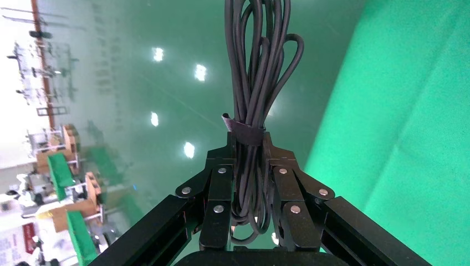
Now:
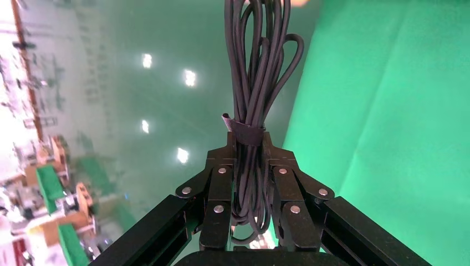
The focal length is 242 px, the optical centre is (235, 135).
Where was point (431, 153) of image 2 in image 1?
out of view
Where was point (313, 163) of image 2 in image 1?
[347, 152]
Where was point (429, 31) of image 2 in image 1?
out of view
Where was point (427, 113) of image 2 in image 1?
out of view
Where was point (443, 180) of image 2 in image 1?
out of view
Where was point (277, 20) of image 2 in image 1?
on the gripper
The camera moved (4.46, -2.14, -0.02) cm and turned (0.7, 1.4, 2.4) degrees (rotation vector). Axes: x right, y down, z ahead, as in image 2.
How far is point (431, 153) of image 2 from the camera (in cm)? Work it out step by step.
In image 1: out of view, so can't triangulate
Depth: about 28.8 cm
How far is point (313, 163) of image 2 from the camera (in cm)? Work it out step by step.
In image 1: (347, 152)
Lens distortion: small
Without the rotation = (347, 152) rotated by (-0.7, -1.4, -2.4) degrees = (341, 150)
Shift in x = 341 - 313 = 28 px
Pixels from centre = 341 - 235 = 106 px
Depth = (focal length * move right - pixels from centre * move ahead) / shift = (242 * 4.46 - 106 * (-0.02)) / 28 = (1079.32 - (-2.12)) / 28 = 1081.44 / 28 = 38.6 cm
